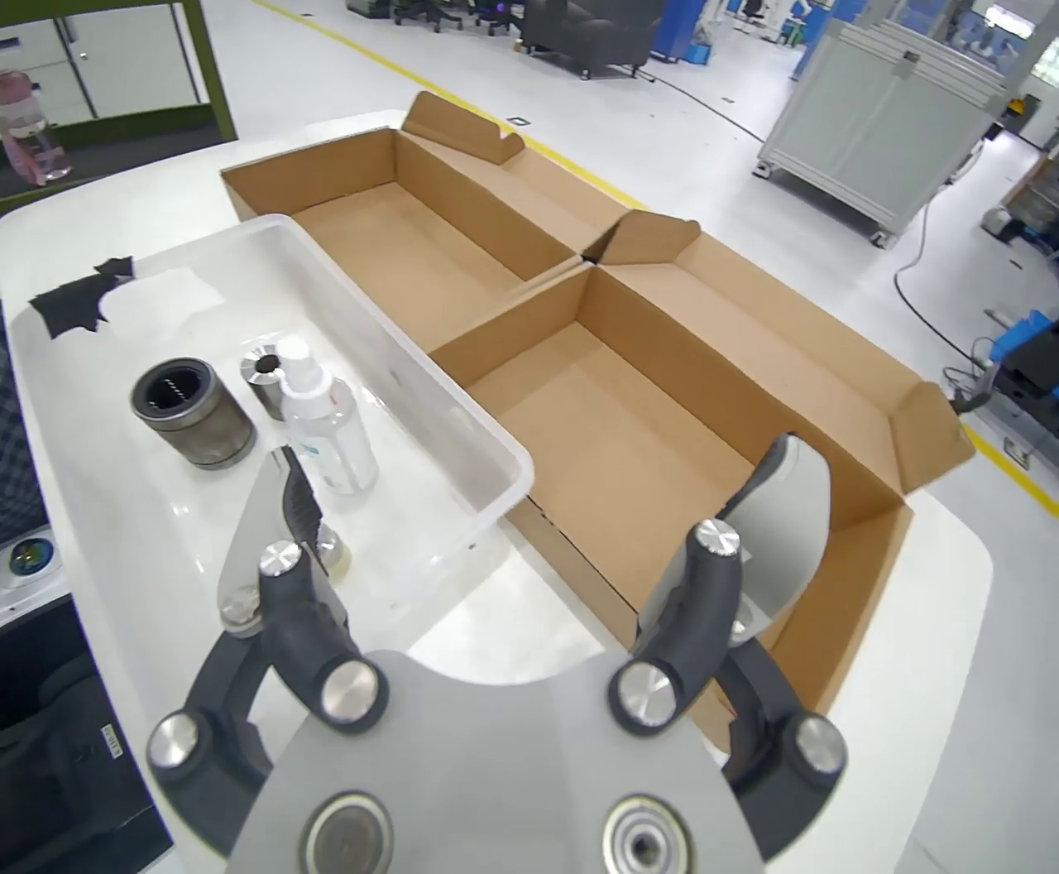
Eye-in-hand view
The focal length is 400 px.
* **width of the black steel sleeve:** 5 cm
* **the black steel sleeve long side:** 8 cm
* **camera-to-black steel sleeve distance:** 24 cm
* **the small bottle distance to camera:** 22 cm
